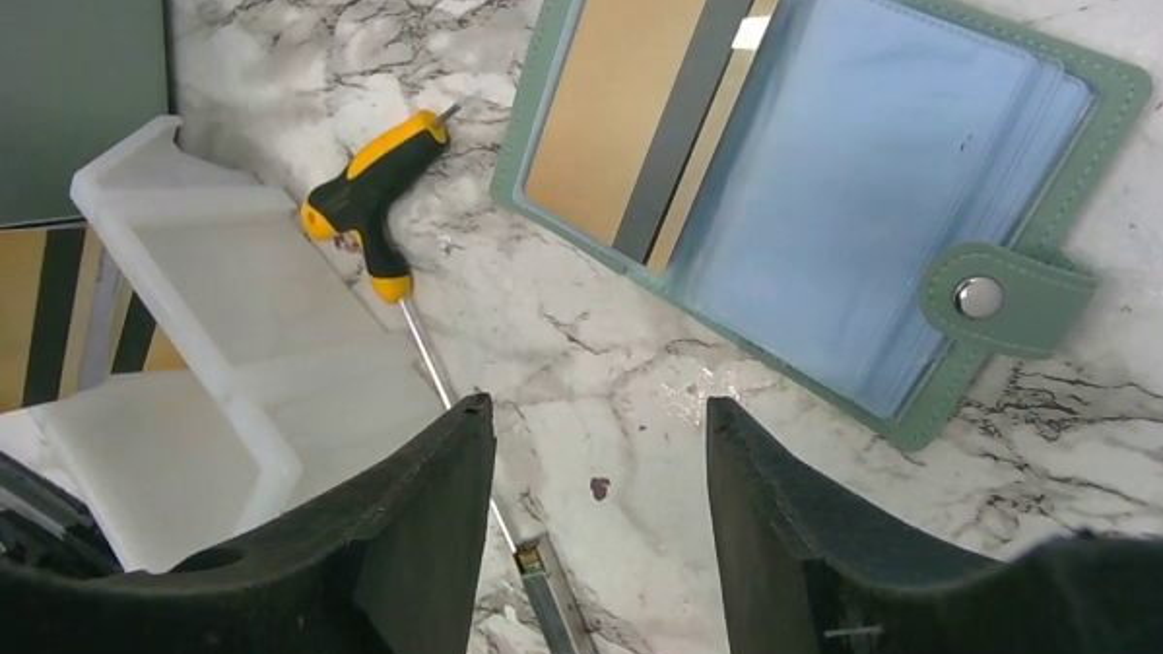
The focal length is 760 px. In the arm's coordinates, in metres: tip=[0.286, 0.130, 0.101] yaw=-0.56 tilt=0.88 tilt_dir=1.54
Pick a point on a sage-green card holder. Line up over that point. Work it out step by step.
Sage-green card holder: pixel (843, 162)
Going straight down, the gripper lands at: (754, 346)
Error right in the picture ~ 0.024 m
Error up in the picture ~ 0.050 m
Picture right, in the arm's axes = (cos(yaw), sin(yaw)) = (cos(-0.56), sin(-0.56)) = (0.847, -0.531)
Picture up, in the arm's axes = (-sin(yaw), cos(yaw)) = (0.531, 0.847)
Move = error right * picture right + error up * picture up = 0.024 * (0.847, -0.531) + 0.050 * (0.531, 0.847) = (0.047, 0.030) m
Target = tip + move = (0.286, 0.130) + (0.047, 0.030) = (0.333, 0.160) m
Distance to move = sqrt(0.047**2 + 0.030**2) = 0.056 m
Lined up to begin with (within 0.02 m)? 0.056 >= 0.02, so no
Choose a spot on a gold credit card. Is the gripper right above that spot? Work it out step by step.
Gold credit card: pixel (670, 28)
Going straight down, the gripper lands at: (754, 346)
Error right in the picture ~ -0.022 m
Error up in the picture ~ 0.088 m
Picture right, in the arm's axes = (cos(yaw), sin(yaw)) = (cos(-0.56), sin(-0.56)) = (0.847, -0.531)
Picture up, in the arm's axes = (-sin(yaw), cos(yaw)) = (0.531, 0.847)
Move = error right * picture right + error up * picture up = -0.022 * (0.847, -0.531) + 0.088 * (0.531, 0.847) = (0.028, 0.086) m
Target = tip + move = (0.286, 0.130) + (0.028, 0.086) = (0.314, 0.216) m
Distance to move = sqrt(0.028**2 + 0.086**2) = 0.090 m
Lined up (within 0.02 m)? 0.090 >= 0.02, so no
